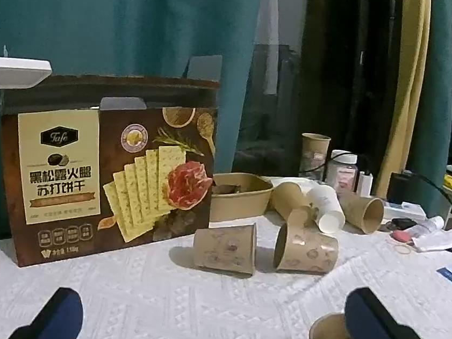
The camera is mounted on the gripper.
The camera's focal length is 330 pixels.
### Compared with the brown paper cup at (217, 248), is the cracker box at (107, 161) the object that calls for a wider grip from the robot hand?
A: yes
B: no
A

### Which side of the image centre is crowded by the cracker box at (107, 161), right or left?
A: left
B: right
A

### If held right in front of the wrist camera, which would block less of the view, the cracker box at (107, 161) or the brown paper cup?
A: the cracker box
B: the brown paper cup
B

